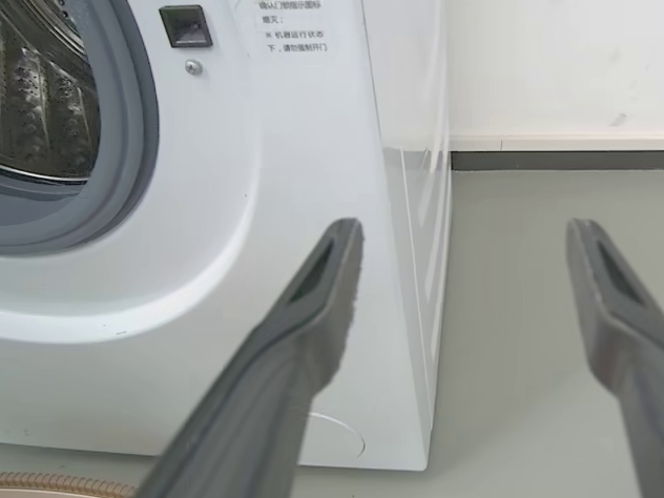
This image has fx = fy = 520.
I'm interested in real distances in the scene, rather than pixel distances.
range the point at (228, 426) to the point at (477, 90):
87.6 cm
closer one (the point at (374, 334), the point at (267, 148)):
the point at (267, 148)
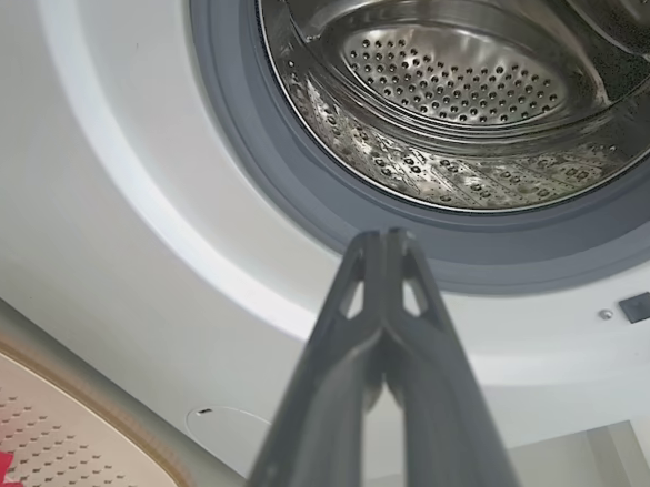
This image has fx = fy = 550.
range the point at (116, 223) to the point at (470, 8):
46.6 cm
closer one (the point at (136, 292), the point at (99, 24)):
the point at (99, 24)
